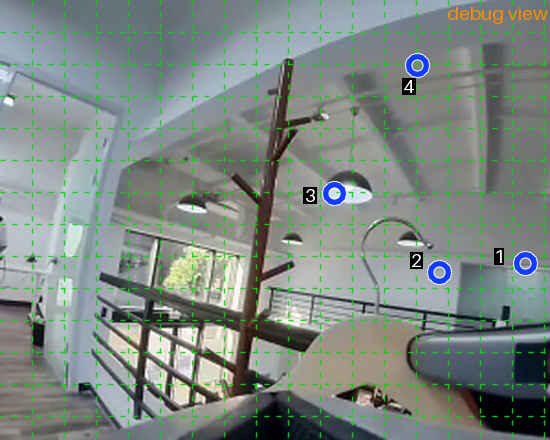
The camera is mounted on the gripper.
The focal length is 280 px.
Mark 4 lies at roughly 3.00 meters from the camera.
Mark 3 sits 3.01 meters from the camera.
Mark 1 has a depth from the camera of 4.83 meters.
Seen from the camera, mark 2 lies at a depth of 5.99 meters.
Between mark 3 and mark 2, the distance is 4.67 meters.
